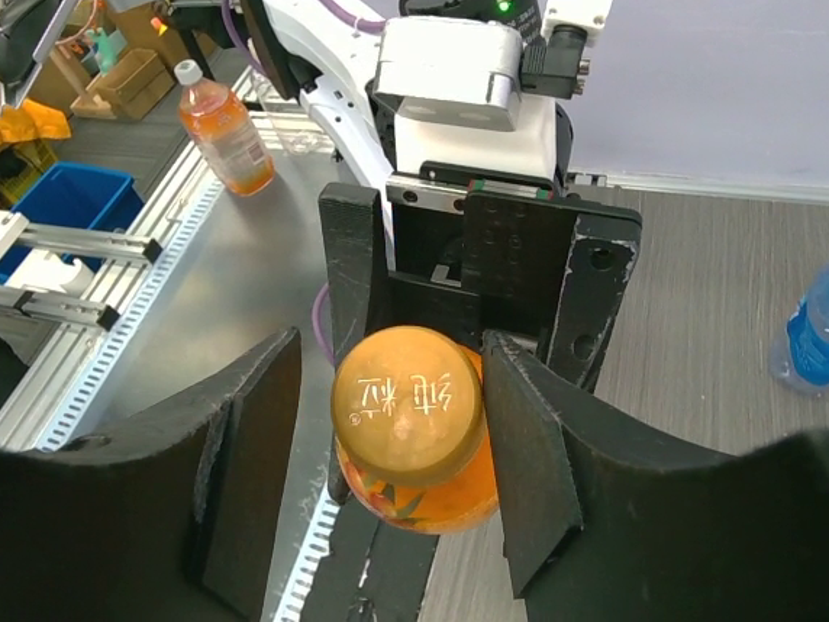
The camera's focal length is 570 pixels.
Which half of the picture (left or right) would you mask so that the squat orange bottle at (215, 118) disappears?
left
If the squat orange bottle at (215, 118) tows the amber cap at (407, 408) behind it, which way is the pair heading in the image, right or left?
left
